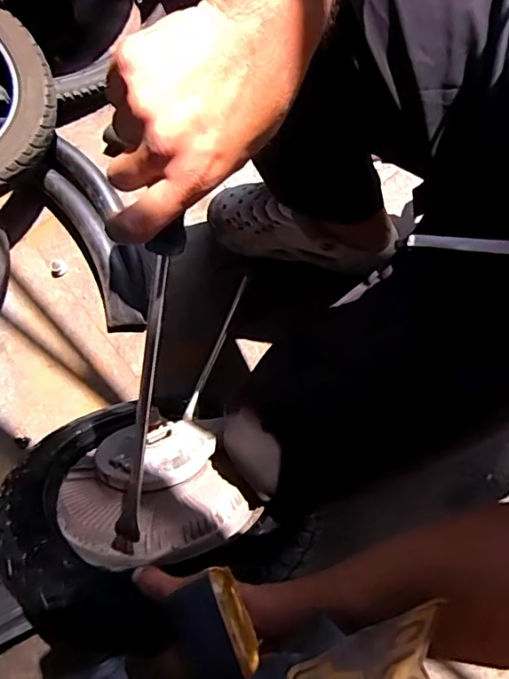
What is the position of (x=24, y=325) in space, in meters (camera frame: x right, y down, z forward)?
(-0.360, -0.022, 0.827)

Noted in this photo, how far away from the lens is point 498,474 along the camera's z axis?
75.9 centimetres

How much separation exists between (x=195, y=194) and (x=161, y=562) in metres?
0.364

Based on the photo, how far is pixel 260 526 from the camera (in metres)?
0.546

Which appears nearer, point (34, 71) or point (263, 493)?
point (263, 493)

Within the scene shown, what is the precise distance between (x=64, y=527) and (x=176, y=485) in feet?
0.392

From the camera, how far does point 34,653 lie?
746mm

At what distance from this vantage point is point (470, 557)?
0.353m

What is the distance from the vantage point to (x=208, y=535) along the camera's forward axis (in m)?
0.531

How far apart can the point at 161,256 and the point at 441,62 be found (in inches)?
12.31

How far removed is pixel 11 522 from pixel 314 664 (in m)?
0.349

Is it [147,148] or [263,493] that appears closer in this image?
[147,148]

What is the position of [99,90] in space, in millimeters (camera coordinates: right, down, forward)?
(-255, -410, 856)

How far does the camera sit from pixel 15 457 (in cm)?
78.5

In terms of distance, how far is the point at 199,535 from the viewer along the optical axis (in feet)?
1.733

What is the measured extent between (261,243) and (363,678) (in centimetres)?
57.0

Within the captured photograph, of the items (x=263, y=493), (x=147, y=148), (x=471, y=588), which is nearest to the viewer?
(x=147, y=148)

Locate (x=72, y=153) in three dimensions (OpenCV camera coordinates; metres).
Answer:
(-0.288, -0.293, 0.827)

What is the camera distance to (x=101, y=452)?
1.922 feet

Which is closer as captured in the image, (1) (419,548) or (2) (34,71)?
(1) (419,548)

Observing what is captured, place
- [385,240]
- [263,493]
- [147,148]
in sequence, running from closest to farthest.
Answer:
1. [147,148]
2. [263,493]
3. [385,240]

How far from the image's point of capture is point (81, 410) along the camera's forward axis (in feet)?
2.604

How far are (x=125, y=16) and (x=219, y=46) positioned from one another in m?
0.778
